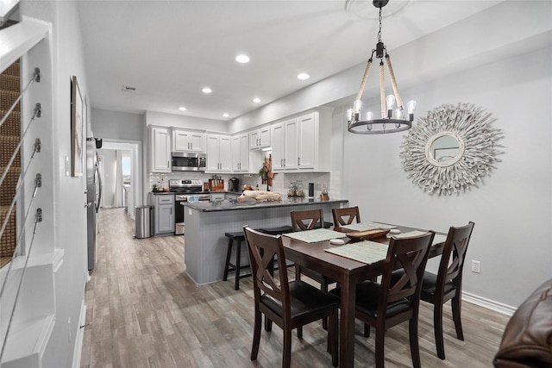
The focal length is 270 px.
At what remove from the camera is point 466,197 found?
2.87 m

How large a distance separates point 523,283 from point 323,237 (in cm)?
197

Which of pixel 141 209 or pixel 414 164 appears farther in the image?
pixel 141 209

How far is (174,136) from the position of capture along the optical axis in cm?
601

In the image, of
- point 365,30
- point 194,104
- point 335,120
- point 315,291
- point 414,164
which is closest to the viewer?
point 315,291

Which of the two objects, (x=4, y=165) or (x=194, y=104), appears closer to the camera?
(x=4, y=165)

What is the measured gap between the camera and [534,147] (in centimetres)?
242

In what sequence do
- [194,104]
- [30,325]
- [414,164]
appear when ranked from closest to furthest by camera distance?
1. [30,325]
2. [414,164]
3. [194,104]

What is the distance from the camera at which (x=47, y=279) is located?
105 centimetres

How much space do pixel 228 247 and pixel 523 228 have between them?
118 inches

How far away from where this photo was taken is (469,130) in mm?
2781

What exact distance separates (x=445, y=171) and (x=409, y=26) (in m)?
1.57

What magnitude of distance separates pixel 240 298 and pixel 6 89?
8.12 feet

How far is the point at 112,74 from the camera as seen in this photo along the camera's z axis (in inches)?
152

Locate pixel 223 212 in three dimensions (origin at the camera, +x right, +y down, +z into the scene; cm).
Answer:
(-65, 35, 334)

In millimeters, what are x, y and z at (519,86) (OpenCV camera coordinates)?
(2270, -908, 2500)

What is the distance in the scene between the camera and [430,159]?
310 cm

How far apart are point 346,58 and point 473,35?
129 centimetres

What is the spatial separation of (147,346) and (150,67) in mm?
3313

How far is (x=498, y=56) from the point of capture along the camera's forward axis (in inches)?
99.0

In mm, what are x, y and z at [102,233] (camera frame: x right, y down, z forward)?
(-3902, 1104, 6023)

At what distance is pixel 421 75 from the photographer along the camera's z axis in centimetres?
293

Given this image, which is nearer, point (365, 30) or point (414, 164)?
point (365, 30)
